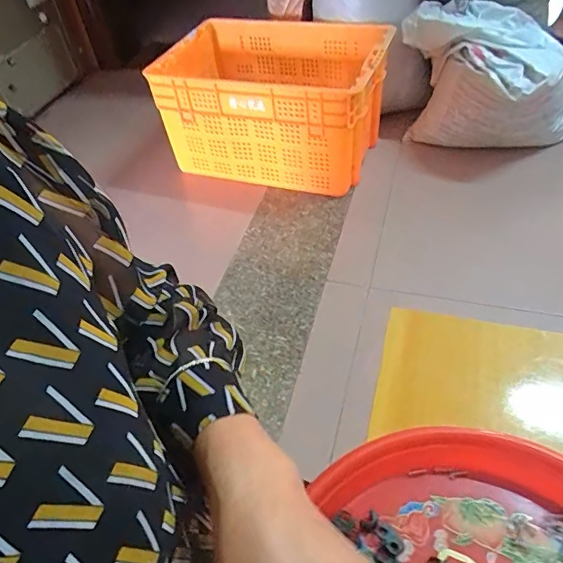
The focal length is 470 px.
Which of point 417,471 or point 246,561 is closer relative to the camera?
point 246,561

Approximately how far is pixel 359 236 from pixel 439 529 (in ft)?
4.47

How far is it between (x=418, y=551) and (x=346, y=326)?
811 mm

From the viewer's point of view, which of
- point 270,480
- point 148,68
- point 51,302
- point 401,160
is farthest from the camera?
point 401,160

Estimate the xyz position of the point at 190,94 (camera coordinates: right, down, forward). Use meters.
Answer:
(-0.236, -0.483, 1.229)

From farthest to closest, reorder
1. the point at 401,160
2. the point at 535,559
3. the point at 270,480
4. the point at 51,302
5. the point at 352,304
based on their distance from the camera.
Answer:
the point at 401,160 > the point at 352,304 > the point at 535,559 > the point at 270,480 > the point at 51,302

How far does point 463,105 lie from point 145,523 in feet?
4.48

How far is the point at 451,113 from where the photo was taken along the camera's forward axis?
4.447 feet

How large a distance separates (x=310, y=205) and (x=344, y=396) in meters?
0.54

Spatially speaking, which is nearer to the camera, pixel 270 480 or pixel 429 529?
pixel 270 480

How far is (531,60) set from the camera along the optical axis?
119.5 cm

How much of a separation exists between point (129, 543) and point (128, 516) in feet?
0.04

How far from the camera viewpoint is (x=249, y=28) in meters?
1.43

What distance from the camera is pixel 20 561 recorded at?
17.0 centimetres

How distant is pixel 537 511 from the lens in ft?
0.95

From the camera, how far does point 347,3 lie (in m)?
1.29

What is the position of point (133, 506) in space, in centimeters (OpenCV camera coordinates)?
(-6.3, 9.7, 20.4)

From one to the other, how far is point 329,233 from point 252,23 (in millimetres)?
703

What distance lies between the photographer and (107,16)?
1.87 meters

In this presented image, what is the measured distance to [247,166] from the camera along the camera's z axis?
1362 millimetres

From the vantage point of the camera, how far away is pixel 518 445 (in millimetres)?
295

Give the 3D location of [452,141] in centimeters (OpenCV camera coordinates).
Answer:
(51.8, -42.3, 143.7)

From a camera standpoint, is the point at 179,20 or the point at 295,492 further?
the point at 179,20
